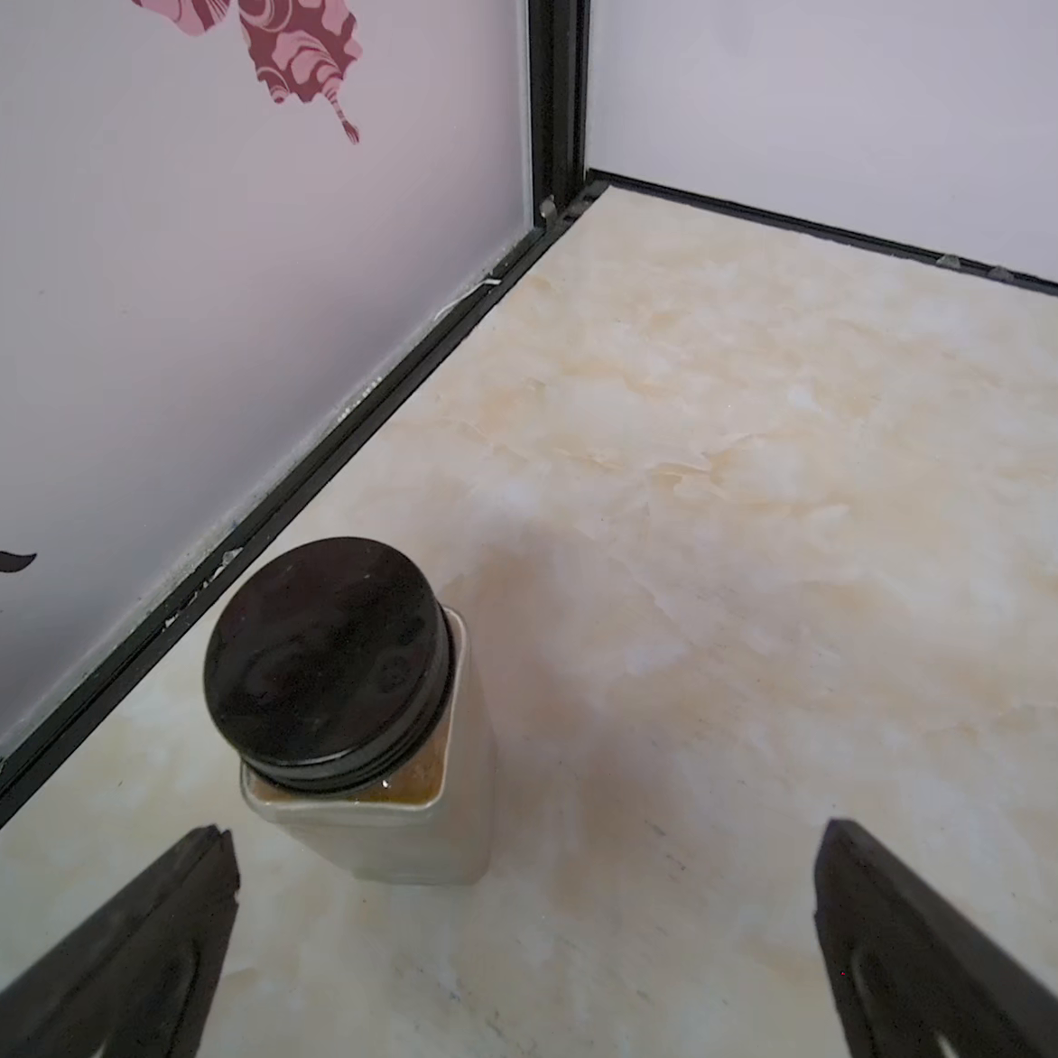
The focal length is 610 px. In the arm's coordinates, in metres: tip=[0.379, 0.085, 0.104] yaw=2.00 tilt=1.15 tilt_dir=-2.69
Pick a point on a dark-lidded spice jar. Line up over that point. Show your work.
Dark-lidded spice jar: pixel (334, 657)
Spot straight below the gripper: (525, 943)
Offset right in the image ≈ -0.031 m
Offset up in the image ≈ 0.029 m
Image right, in the arm's axes = (cos(yaw), sin(yaw)) = (cos(2.00), sin(2.00)) = (-0.416, 0.909)
Image up, in the arm's axes = (-sin(yaw), cos(yaw)) = (-0.909, -0.416)
Move = offset right × image right + offset up × image up = -0.031 × (-0.416, 0.909) + 0.029 × (-0.909, -0.416) = (-0.013, -0.040) m
Goal = tip + move = (0.379, 0.085) + (-0.013, -0.040) = (0.366, 0.045) m
Length of the move = √((-0.013)² + (-0.040)²) = 0.042 m
Lined up before moving (within 0.02 m)? 0.042 ≥ 0.02, so no
